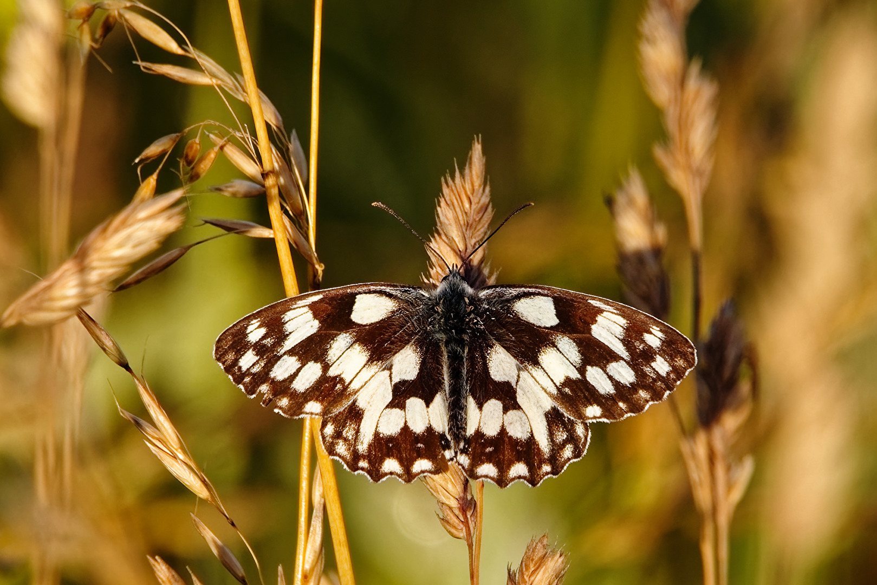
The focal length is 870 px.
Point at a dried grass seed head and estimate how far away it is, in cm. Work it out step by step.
Position in the image: (640, 247)
Edges: (631, 168), (653, 314)
Apparent span = sqrt((653 - 631)**2 + (314 - 168)**2) = 148 px
Real span ~ 1.7 cm
Distance from the camera = focal length * real span / apparent span = 870 * 1.7 / 148 = 10.0 cm
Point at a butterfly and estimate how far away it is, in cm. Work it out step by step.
Position in the image: (456, 374)
Edges: (214, 356), (681, 377)
Apparent span = sqrt((681 - 214)**2 + (377 - 356)**2) = 467 px
Real span ~ 5.3 cm
Distance from the camera = focal length * real span / apparent span = 870 * 5.3 / 467 = 9.9 cm
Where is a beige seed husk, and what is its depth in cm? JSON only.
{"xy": [176, 73], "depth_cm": 7.9}
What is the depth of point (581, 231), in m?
0.14
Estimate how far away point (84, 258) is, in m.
0.07
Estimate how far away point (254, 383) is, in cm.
9.1
